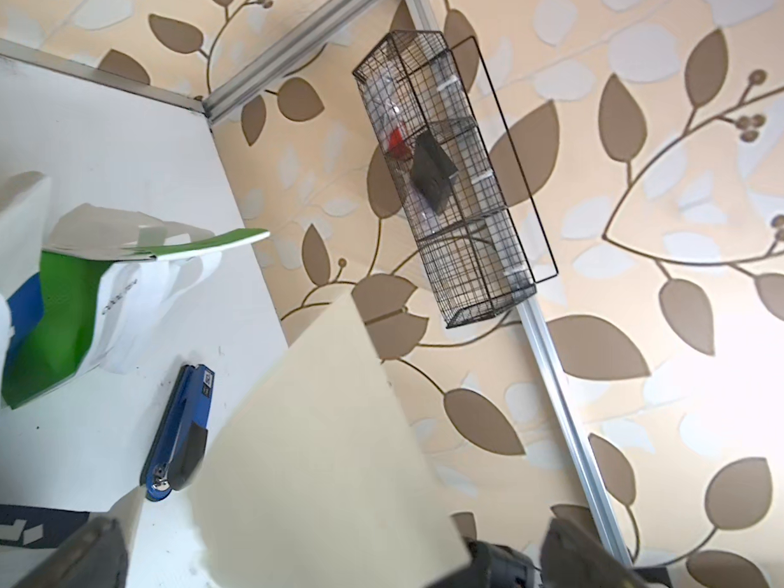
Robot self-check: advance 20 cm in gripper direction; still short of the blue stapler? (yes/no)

Yes

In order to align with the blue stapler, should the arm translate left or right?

Left

